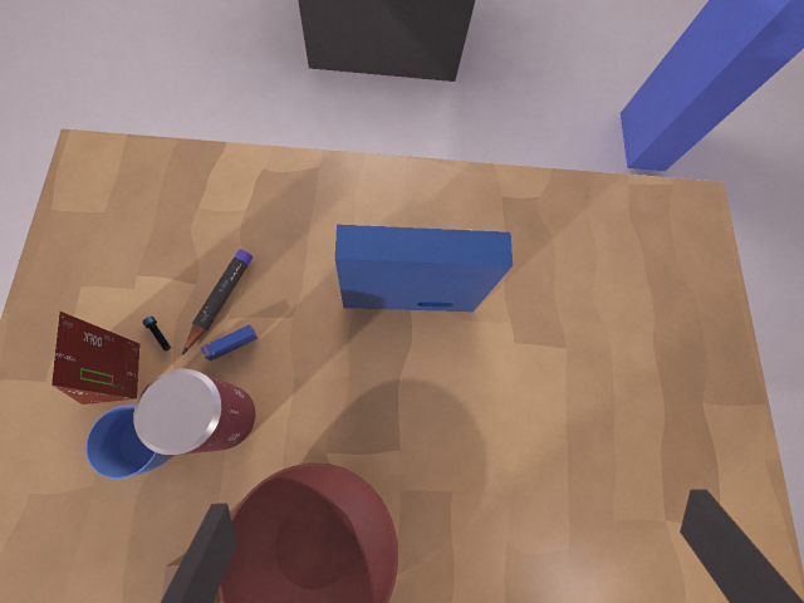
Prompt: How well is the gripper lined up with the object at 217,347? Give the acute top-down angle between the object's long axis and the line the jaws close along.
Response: 27°.

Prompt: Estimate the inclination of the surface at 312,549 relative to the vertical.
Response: 90°.

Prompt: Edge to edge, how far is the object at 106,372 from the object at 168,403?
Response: 5.9 centimeters.

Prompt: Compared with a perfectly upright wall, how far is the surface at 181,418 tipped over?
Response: 90°.

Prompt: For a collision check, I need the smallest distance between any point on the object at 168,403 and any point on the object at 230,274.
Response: 4.5 centimeters.

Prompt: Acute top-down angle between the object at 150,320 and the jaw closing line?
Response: 53°.

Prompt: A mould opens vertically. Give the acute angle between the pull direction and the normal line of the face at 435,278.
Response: 90°.

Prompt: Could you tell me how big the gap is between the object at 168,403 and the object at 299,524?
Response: 4.7 centimeters.

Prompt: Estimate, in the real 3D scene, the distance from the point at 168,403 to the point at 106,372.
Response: 11.2 centimeters.

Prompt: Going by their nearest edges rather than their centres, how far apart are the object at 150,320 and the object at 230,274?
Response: 1.5 centimeters.

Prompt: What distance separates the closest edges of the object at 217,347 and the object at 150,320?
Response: 3.6 centimeters.

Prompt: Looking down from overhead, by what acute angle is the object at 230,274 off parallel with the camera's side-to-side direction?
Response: 66°.

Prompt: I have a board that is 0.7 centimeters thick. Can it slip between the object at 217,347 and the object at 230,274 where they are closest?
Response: Yes.

